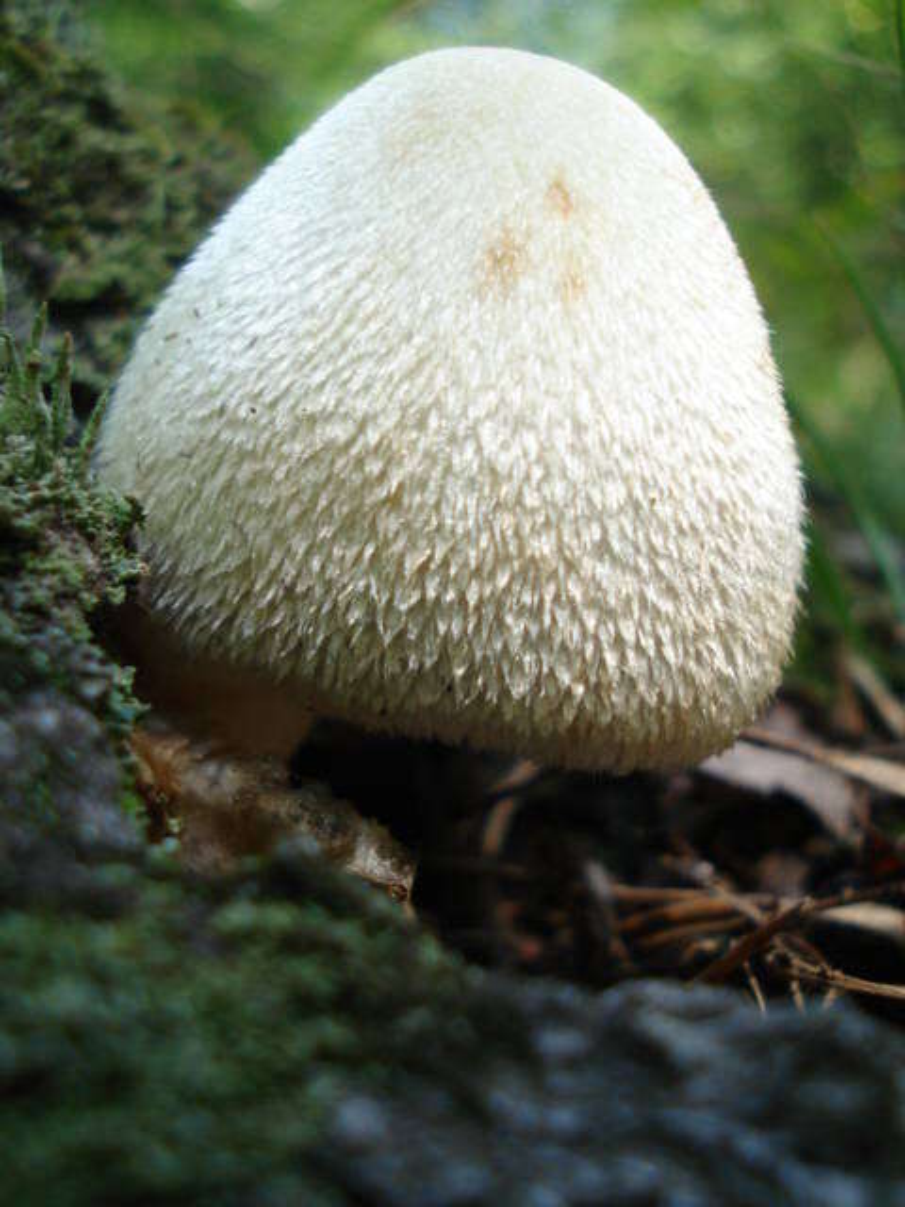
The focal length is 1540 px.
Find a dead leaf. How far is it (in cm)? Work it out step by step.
Pixel: (790, 783)
Edges: (707, 759), (856, 810)
Span in pixels = sqrt((856 - 707)^2 + (810 - 759)^2) = 157 px
Physical span ≈ 2.2 cm
Distance = focal length * physical span / span in pixels = 1540 * 2.2 / 157 = 21.6 cm
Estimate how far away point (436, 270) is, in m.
0.16
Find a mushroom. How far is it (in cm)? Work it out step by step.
Pixel: (466, 432)
Edges: (342, 104), (602, 766)
Span in pixels = sqrt((602 - 342)^2 + (766 - 104)^2) = 711 px
Physical span ≈ 7.4 cm
Distance = focal length * physical span / span in pixels = 1540 * 7.4 / 711 = 16.0 cm
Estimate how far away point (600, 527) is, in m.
0.16
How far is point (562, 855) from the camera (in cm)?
21.3
